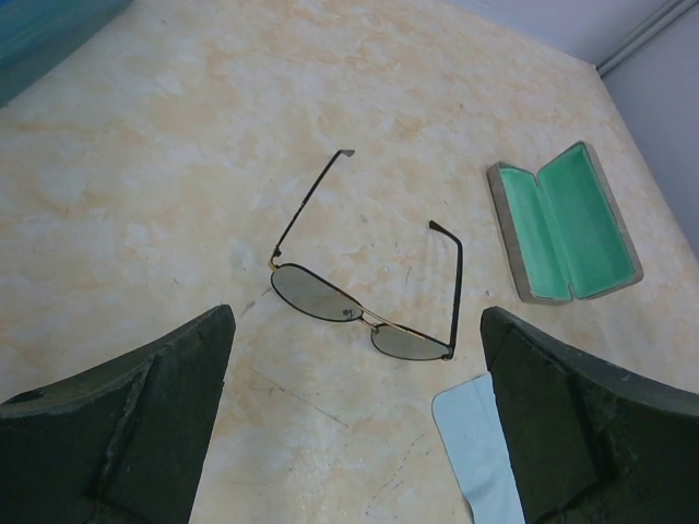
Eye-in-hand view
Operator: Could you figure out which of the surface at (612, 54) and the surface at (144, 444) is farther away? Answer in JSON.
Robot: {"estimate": "surface at (612, 54)"}
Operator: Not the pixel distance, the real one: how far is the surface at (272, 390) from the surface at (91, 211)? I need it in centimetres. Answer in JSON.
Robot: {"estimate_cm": 15.6}
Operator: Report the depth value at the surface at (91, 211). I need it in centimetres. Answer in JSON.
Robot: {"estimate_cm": 25.7}
